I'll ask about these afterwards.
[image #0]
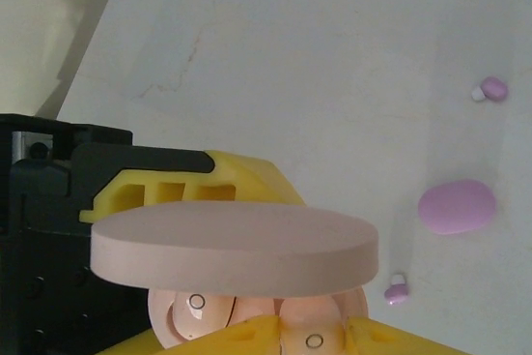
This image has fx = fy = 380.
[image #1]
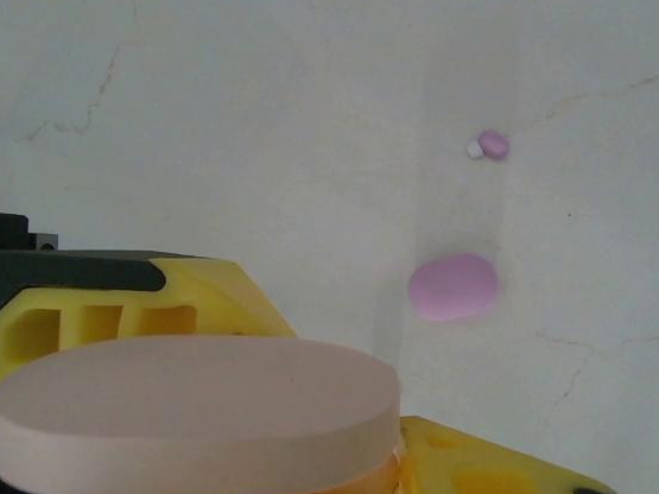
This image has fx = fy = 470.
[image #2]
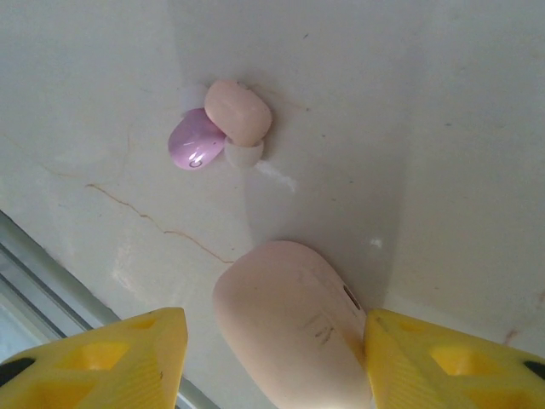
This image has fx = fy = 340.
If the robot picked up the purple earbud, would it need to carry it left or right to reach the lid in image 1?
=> left
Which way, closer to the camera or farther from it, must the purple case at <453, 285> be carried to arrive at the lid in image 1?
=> closer
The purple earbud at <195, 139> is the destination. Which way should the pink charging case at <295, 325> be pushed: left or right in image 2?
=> left
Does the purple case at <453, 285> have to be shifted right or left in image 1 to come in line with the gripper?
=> left
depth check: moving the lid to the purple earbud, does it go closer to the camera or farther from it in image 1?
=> farther
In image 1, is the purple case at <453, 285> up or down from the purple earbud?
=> down
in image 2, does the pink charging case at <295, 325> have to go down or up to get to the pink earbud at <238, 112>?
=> up
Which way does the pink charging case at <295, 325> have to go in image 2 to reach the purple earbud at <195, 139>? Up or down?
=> up
